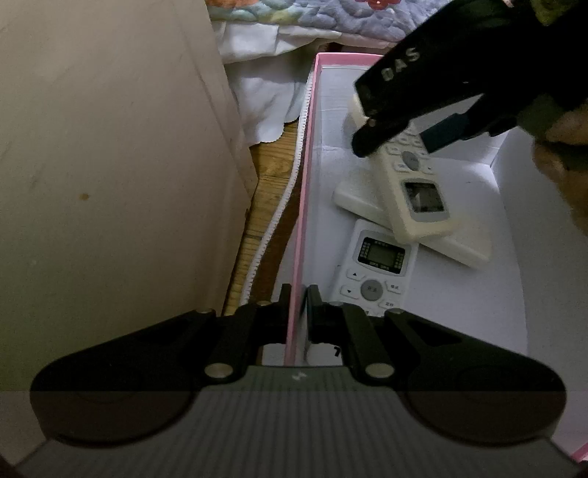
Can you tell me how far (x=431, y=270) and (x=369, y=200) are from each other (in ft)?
0.259

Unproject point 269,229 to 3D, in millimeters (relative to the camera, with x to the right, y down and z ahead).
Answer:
(-25, 2, 257)

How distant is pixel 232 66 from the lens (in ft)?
0.719

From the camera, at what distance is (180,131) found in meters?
0.123

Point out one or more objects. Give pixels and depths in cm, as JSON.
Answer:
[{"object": "wooden floor", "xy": [270, 172], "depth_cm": 28.9}, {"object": "flat white slab", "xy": [455, 246], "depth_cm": 18.8}, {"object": "white zipper strip", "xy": [275, 217], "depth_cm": 26.4}, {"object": "large beige panel", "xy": [110, 165], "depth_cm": 8.1}]

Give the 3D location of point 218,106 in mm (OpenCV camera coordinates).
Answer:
(-50, -78, 160)

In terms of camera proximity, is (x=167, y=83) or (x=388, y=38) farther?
(x=388, y=38)

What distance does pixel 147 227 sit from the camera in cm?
10.9

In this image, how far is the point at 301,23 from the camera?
0.187m

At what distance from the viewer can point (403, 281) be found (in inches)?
7.63

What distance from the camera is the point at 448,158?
0.251 meters

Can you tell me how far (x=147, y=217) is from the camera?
108mm

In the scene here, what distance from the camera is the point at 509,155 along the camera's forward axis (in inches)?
8.07

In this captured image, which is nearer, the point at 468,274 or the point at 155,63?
the point at 155,63

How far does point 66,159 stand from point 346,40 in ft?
0.806

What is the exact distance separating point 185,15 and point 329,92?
0.157m

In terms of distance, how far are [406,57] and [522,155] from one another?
186mm

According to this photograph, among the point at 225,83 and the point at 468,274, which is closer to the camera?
the point at 225,83
